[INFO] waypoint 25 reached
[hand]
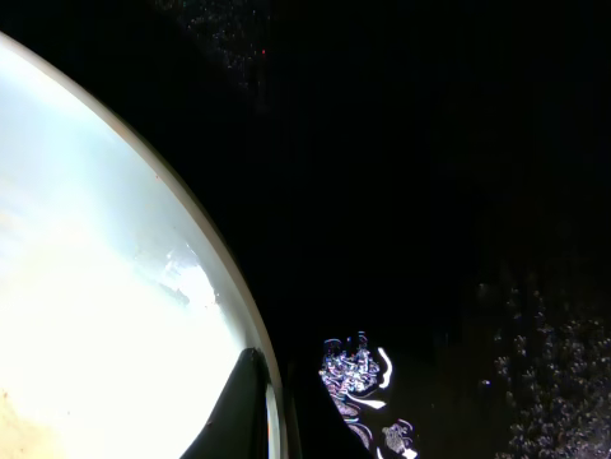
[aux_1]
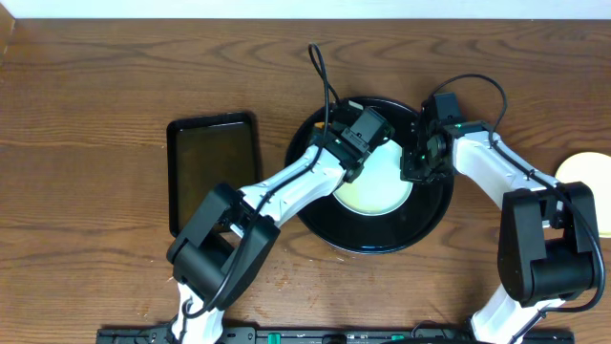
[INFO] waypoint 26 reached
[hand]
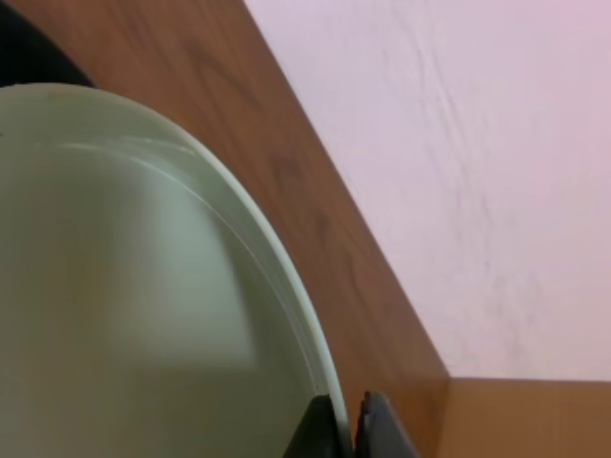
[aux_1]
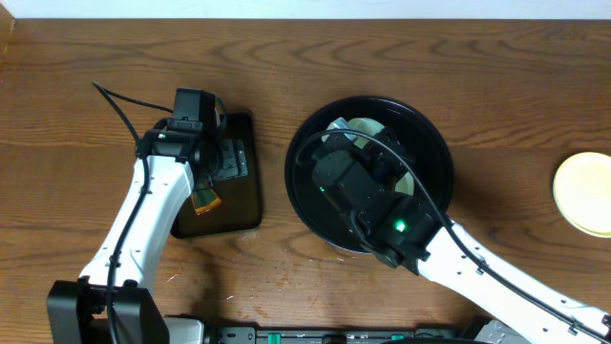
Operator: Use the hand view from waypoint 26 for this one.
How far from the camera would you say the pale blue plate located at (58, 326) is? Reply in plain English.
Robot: From where the picture was taken, the pale blue plate located at (58, 326) is about 14.5cm away.
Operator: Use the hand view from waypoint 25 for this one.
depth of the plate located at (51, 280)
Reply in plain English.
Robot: The camera sees the plate located at (51, 280) at a depth of 9.4cm.
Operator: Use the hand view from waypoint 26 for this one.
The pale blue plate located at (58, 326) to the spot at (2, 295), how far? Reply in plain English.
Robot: The vector from the pale blue plate located at (58, 326) to the spot at (2, 295) has a length of 2.1cm.
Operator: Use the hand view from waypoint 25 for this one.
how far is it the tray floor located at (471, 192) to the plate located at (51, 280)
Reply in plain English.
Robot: The tray floor located at (471, 192) and the plate located at (51, 280) sit about 9.6cm from each other.
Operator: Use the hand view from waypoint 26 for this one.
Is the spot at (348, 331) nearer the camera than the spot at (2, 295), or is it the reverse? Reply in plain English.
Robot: Weighing the spot at (348, 331) against the spot at (2, 295) for camera distance, the nearer is the spot at (2, 295).
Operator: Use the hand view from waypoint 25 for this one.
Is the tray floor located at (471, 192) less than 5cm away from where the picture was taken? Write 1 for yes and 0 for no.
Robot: 0
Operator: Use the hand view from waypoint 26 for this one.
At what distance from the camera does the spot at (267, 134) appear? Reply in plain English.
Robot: Relative to the camera, the spot at (267, 134) sits at a depth of 53.5cm.
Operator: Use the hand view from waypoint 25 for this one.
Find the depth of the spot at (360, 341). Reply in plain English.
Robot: The z-distance from the camera to the spot at (360, 341) is 9.6cm.
